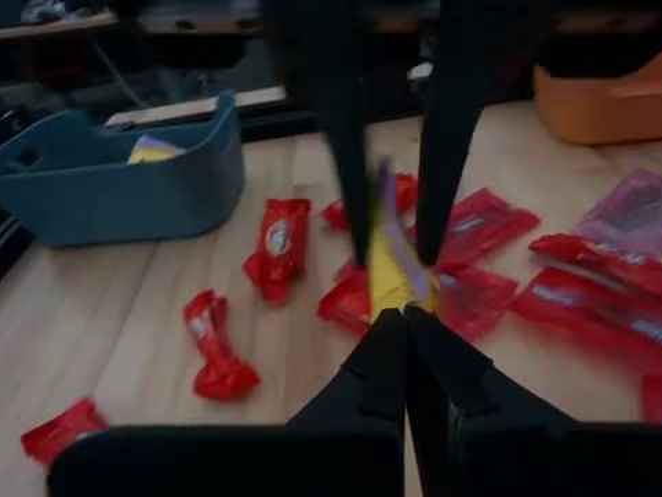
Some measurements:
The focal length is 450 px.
Is the surface at (295, 265) farther from the camera than the surface at (152, 245)? (Y/N) N
What's the camera's distance to the teal tray near (117, 174)? Use centimeters. Roughly is fine. Leave out the unit. 34
What's the as-the-crow-flies distance from the surface at (2, 354) to the teal tray near (117, 174)? Use centimeters. Roughly is fine. Leave out the unit. 15
which of the surface at (54, 84) and the surface at (111, 384) does the camera see from farther away surface at (54, 84)
Report the point-to-point distance between the surface at (450, 395) and the surface at (516, 245). Use centimeters. Roughly is fine. Leave out the unit. 27
How do the surface at (450, 395) and the surface at (516, 245) compare, which is closer to the camera? surface at (450, 395)
How far away from the viewer does the surface at (2, 354) sit? Use centimeters. Roughly is fine. Leave out the unit. 31
how far away is the surface at (152, 245) from the surface at (54, 84)
Use centimeters. Roughly is fine. Leave out the unit. 329
